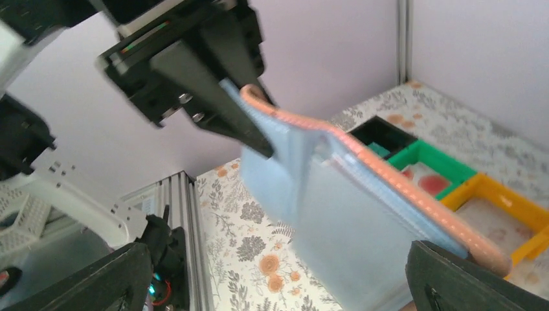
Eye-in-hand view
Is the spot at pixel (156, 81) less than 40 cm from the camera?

yes

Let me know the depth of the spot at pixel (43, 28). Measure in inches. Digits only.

8.4

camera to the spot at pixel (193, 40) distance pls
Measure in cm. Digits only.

15.8

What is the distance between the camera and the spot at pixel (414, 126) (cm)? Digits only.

68.6

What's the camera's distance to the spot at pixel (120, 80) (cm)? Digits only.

15.3

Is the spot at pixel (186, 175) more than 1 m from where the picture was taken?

no

